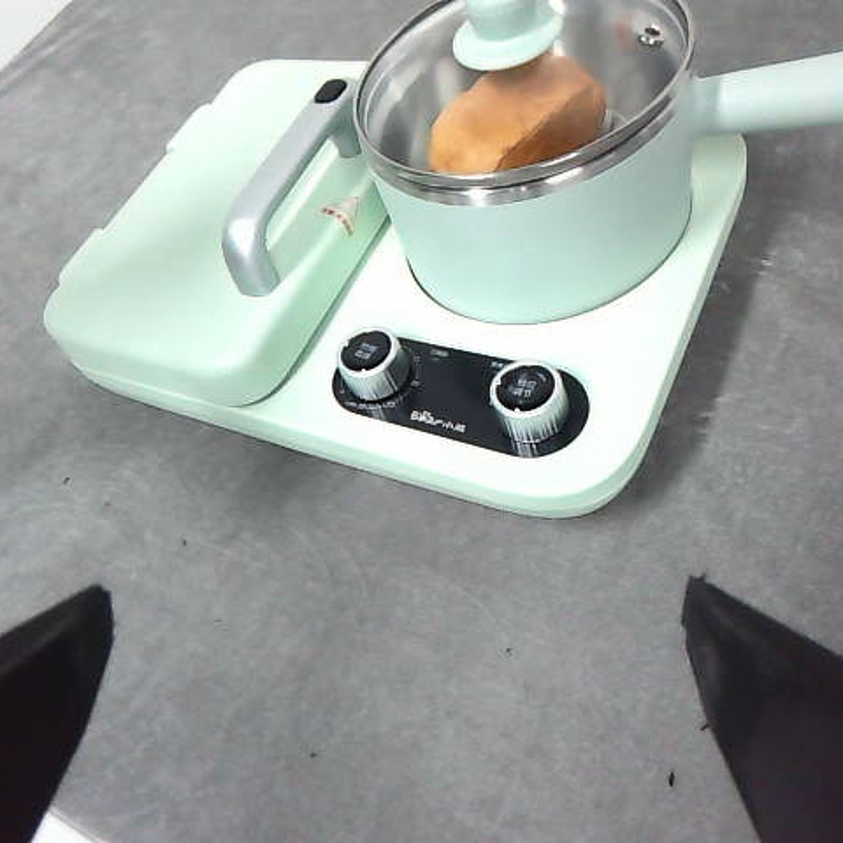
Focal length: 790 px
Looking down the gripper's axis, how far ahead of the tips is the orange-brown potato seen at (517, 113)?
Around 28.3 cm.
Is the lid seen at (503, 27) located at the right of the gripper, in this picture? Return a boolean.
True
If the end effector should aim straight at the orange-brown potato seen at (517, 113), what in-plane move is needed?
Right by 5.4 cm, up by 7.1 cm.
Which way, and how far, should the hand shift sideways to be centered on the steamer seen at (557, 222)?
Right by 6.9 cm.
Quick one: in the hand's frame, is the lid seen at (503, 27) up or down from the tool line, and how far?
Up by 10.5 cm.
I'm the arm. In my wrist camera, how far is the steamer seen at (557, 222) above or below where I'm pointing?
Up by 2.8 cm.
